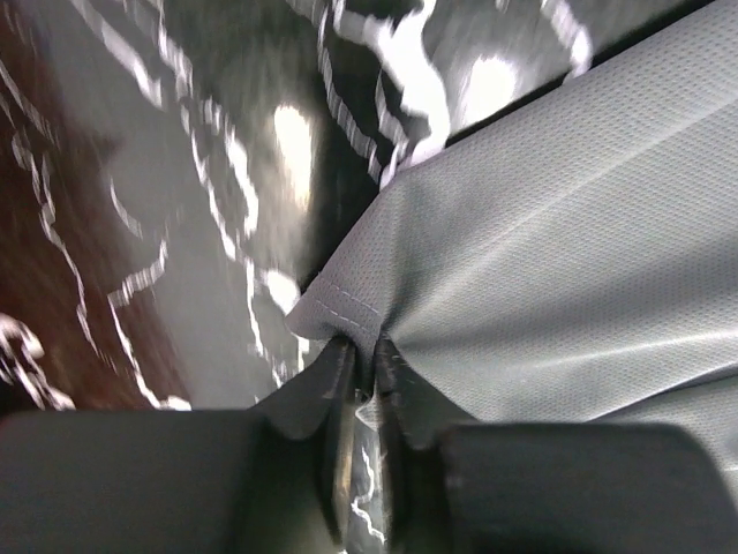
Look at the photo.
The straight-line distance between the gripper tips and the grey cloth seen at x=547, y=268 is 62 mm.
